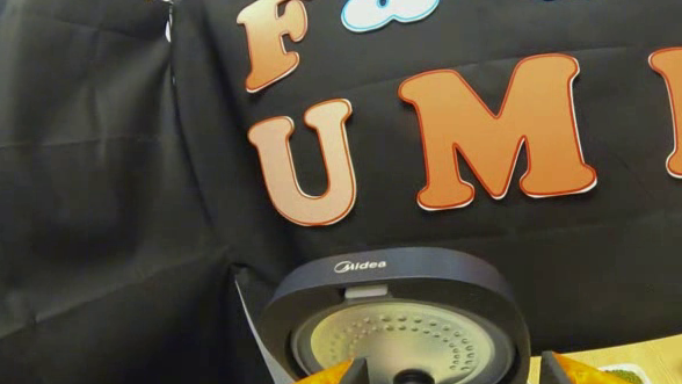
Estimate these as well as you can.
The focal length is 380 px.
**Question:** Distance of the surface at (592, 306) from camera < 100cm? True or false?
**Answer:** True

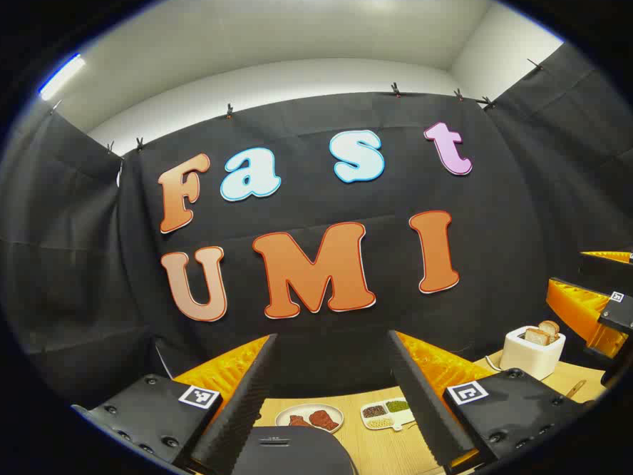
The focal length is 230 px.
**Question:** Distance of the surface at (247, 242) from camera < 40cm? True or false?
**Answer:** False

